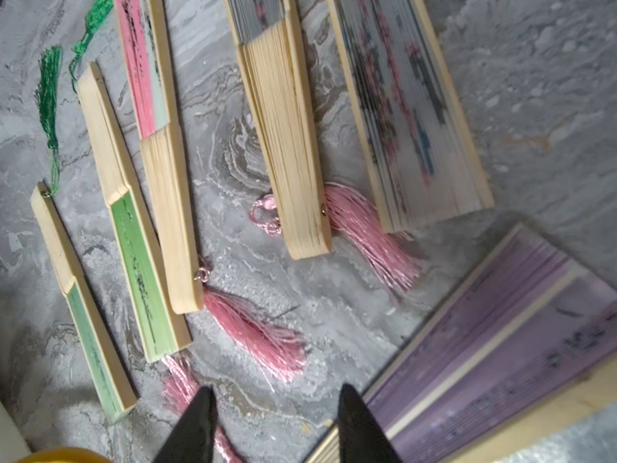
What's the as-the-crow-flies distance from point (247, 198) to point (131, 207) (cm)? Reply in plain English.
The vector from point (247, 198) to point (131, 207) has a length of 9.3cm.
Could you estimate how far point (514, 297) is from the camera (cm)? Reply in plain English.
From the lens, point (514, 297) is about 11.9cm away.
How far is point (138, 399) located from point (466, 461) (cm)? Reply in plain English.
The distance separating point (138, 399) and point (466, 461) is roughly 21.0cm.
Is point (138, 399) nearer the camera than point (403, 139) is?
no
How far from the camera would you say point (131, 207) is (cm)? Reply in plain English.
The photo places point (131, 207) at a depth of 21.0cm.
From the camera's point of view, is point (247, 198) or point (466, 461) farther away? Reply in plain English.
When point (466, 461) and point (247, 198) are compared by camera distance, the farther is point (247, 198).
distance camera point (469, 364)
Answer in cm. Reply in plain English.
The camera is separated from point (469, 364) by 12.8cm.
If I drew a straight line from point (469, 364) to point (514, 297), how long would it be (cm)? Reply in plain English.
distance from point (469, 364) to point (514, 297) is roughly 2.8cm
